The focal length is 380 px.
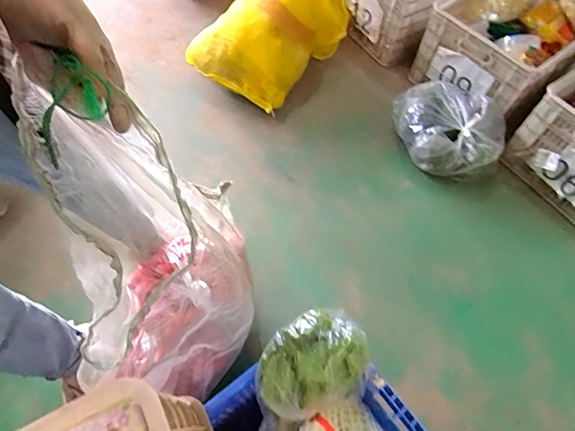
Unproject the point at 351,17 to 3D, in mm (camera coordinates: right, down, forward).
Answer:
(238, -740, 1410)

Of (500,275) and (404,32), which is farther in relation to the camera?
(404,32)

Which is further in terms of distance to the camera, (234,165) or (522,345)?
(234,165)

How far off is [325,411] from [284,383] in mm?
99

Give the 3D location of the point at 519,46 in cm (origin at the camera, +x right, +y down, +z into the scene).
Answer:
(69.8, -50.9, 113.7)

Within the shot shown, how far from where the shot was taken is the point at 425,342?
0.962m

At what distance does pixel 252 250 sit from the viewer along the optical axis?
1.077 metres

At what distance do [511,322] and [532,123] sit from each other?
0.546 meters

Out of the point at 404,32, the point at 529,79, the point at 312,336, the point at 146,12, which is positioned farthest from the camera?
the point at 146,12

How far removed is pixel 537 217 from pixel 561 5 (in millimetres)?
679

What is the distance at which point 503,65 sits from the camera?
3.615ft

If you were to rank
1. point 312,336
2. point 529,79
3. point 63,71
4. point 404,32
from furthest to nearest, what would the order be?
point 404,32, point 529,79, point 312,336, point 63,71

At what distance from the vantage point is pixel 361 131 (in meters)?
1.346

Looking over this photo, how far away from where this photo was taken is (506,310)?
0.968 meters

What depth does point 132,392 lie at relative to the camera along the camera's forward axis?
348 millimetres

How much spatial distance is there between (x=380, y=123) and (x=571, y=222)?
66.0 centimetres

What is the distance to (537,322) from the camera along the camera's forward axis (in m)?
0.934

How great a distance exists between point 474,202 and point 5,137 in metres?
1.140

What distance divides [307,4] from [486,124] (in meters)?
0.697

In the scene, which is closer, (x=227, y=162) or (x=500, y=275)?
(x=500, y=275)

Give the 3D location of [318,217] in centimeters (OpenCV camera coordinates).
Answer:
(9.1, 0.6, 112.2)

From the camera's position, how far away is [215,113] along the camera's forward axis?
51.63 inches

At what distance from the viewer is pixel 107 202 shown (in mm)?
584
